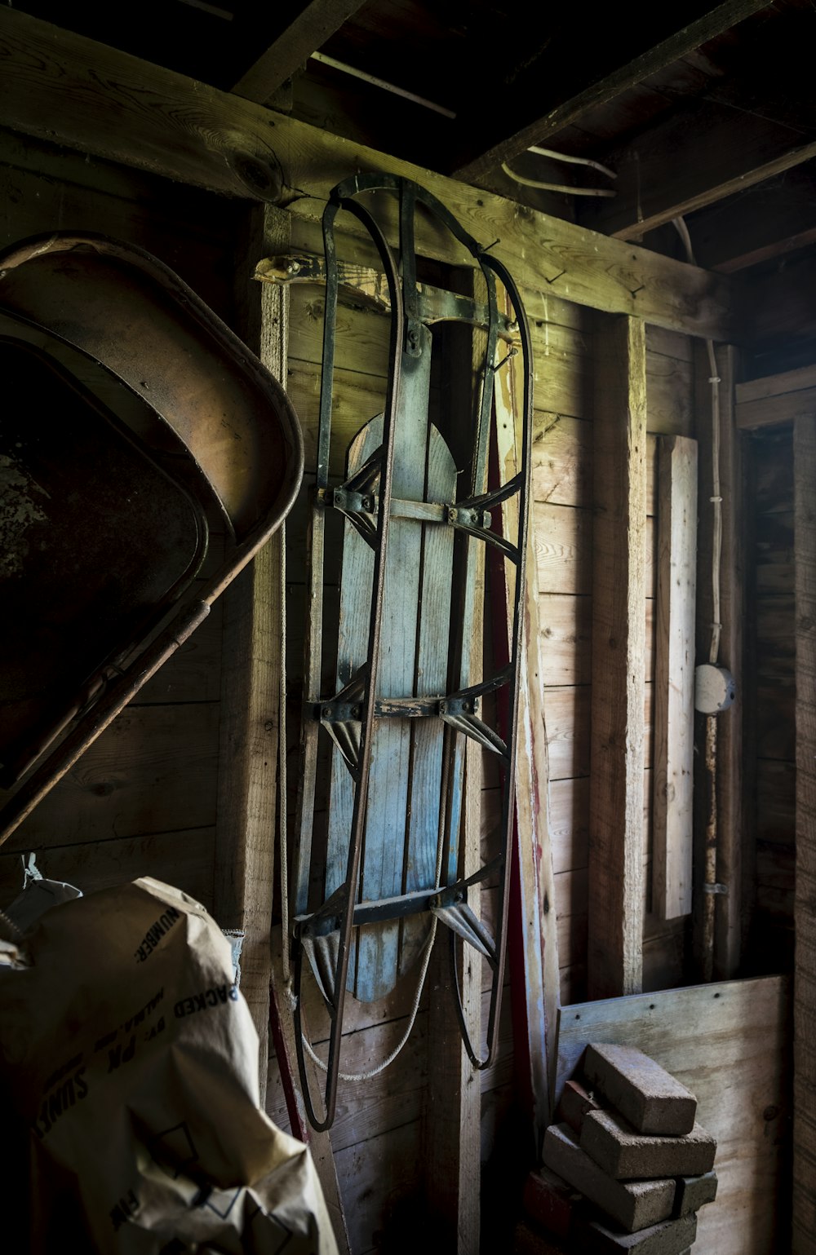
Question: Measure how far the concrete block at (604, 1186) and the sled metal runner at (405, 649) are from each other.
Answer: 0.75 m.

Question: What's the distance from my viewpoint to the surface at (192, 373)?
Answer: 1.08 m.

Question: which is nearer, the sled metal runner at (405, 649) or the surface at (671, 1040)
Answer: The sled metal runner at (405, 649).

